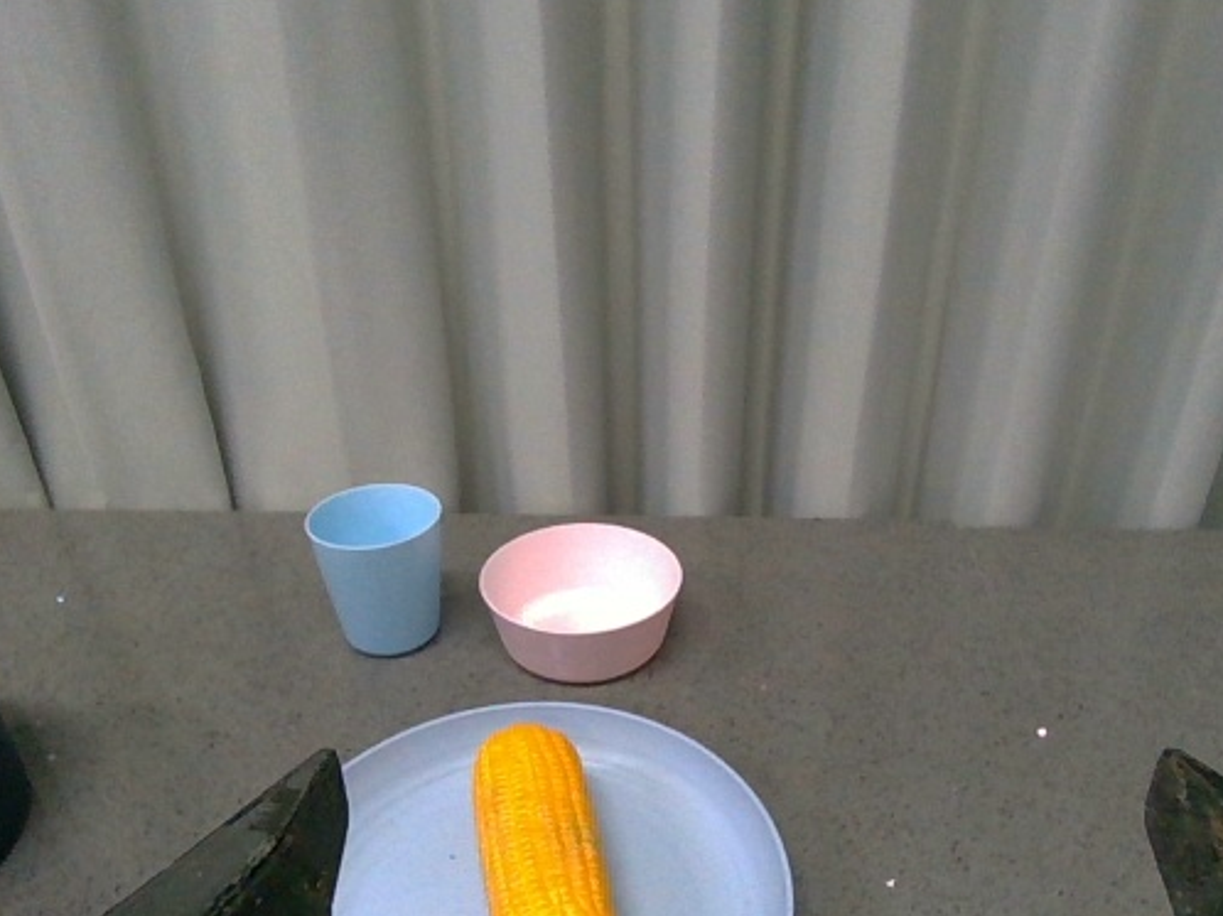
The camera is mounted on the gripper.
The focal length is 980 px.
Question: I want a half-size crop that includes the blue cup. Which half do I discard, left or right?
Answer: right

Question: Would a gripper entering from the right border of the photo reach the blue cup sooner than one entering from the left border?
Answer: no

